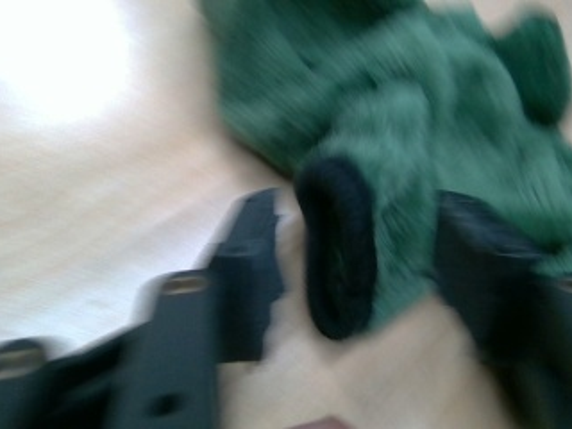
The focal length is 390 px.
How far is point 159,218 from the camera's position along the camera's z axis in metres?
0.12

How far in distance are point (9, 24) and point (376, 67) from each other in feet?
0.45

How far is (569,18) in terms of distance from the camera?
31.5cm

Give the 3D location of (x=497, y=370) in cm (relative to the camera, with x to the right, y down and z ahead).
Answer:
(7.2, 5.3, 12.5)

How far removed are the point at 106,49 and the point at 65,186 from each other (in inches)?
2.57

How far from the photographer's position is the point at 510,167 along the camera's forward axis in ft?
0.52

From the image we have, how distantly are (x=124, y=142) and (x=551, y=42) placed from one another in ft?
0.61

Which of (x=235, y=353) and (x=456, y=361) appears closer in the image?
(x=235, y=353)

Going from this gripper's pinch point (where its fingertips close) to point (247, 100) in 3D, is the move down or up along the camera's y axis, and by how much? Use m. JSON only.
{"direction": "up", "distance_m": 0.049}

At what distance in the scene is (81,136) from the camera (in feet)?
0.44

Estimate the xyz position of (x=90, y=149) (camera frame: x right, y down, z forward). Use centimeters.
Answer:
(-6.4, -2.1, 13.2)

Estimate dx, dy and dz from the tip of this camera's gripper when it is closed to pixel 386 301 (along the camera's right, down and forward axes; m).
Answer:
(0.011, 0.018, 0.002)

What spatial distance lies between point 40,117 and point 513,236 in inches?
5.67

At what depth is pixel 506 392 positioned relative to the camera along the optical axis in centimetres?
12.2

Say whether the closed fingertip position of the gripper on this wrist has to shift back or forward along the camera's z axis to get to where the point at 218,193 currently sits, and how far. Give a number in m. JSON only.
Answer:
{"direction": "forward", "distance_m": 0.023}

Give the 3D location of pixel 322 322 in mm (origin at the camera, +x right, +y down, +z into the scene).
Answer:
(11, 33, 117)

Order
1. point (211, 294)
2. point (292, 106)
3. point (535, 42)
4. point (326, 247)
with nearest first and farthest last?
point (211, 294) < point (326, 247) < point (292, 106) < point (535, 42)

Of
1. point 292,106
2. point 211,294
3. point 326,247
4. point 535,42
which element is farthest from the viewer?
point 535,42

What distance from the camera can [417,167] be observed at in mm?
115

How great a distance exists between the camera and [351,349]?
11.8 centimetres

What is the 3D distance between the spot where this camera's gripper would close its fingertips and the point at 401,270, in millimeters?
18

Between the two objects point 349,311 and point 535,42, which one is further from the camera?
point 535,42

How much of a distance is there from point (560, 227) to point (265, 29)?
13.1 cm

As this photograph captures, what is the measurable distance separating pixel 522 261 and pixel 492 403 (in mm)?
78

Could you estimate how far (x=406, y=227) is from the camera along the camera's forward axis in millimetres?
112

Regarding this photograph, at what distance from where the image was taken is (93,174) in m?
0.13

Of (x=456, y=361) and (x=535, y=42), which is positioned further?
(x=535, y=42)
